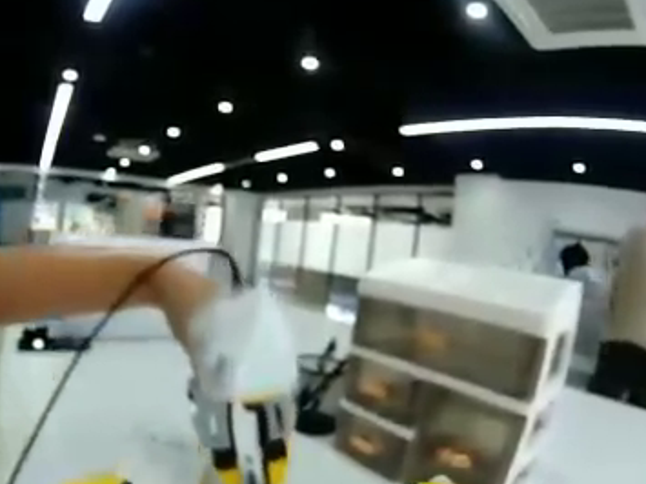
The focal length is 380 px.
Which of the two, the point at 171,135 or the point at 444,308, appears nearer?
the point at 444,308

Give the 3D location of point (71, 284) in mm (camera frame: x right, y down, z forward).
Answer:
(-231, 32, 302)

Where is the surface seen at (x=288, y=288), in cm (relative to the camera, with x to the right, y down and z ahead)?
(-45.5, 61.0, 504.7)

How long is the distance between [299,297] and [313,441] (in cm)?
462.8

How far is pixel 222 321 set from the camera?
9.23 inches

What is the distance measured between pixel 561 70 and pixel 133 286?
3366mm

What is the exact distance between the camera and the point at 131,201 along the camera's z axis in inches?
189.42

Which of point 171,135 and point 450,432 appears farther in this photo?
point 171,135

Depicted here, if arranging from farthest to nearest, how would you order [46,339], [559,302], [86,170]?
[86,170]
[46,339]
[559,302]

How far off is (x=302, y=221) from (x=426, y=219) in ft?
5.532

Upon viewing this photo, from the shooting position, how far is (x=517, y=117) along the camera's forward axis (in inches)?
123.62

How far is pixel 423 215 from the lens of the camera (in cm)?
519.8

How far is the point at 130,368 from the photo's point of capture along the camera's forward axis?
60.7 cm

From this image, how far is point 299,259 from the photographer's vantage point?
16.723 feet

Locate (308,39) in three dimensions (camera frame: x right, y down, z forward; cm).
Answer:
(-7.1, -167.2, 285.4)

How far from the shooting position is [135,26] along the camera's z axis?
2546 millimetres

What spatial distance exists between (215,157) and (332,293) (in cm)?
240.4

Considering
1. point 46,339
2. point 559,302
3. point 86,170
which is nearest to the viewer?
point 559,302

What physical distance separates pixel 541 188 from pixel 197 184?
4588mm

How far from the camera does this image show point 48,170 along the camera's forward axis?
178.47 inches

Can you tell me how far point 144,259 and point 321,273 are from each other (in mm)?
4786

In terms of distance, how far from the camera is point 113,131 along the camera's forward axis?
4.635m

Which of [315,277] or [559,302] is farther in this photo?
[315,277]
